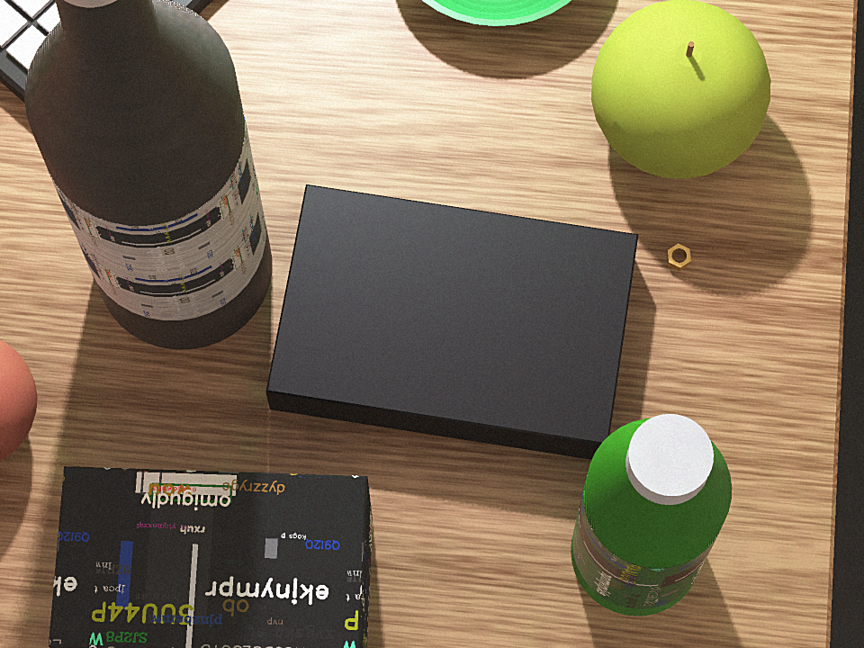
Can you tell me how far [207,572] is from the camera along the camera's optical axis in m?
0.893

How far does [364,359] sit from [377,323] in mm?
17

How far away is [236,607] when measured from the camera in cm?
88.9

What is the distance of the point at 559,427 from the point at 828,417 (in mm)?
119

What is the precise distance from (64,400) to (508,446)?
0.622 feet

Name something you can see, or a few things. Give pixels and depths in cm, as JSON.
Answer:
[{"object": "bottle", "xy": [649, 514], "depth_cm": 84.2}, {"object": "nut", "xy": [681, 250], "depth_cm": 100.9}]

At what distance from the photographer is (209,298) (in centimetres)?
94.6

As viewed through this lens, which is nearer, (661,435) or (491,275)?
(661,435)

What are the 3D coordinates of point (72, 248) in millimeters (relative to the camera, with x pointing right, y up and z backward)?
(-156, 33, -1013)

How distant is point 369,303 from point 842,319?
8.06 inches

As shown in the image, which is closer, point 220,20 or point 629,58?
point 629,58

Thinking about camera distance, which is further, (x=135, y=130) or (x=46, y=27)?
(x=46, y=27)

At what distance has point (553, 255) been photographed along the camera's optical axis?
983 mm

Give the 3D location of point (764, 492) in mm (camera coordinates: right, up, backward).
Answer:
(139, -71, -978)

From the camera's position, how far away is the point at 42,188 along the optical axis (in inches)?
40.25

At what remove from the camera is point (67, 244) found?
1.014m

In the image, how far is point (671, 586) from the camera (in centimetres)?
91.3

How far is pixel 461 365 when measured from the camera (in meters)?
0.968
